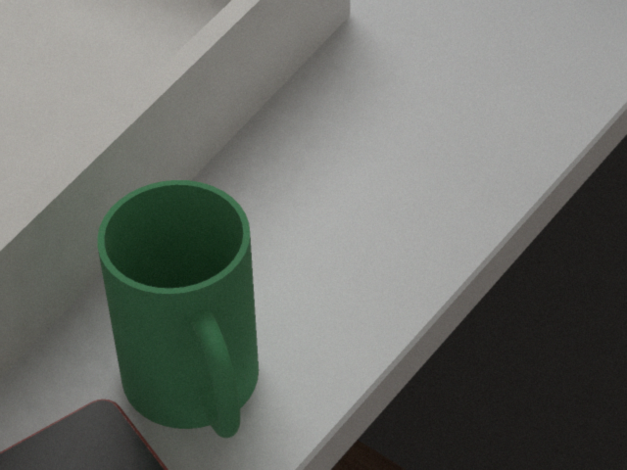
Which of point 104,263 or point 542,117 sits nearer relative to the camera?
point 104,263

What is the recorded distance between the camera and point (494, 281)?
2.621ft

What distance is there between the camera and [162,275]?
719mm

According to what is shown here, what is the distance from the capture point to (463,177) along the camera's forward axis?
0.815m

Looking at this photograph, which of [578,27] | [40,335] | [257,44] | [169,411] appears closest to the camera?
[169,411]

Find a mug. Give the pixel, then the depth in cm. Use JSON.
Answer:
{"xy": [183, 319], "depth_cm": 64.8}

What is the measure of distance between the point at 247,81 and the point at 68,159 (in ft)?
0.458

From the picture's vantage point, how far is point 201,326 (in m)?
0.639

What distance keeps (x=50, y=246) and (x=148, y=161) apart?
76 millimetres

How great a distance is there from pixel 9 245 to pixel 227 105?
0.175 meters

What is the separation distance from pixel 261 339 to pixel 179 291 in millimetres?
116

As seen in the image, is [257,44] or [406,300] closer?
[406,300]

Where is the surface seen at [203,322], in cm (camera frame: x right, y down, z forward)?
(-4.7, 3.7, 63.9)

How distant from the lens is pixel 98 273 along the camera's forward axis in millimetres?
770

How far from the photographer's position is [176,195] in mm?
681

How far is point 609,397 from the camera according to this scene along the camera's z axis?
1.353 metres

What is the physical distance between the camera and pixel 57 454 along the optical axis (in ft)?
2.261

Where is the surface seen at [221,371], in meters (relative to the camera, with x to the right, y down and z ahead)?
(-0.038, 0.057, 0.633)
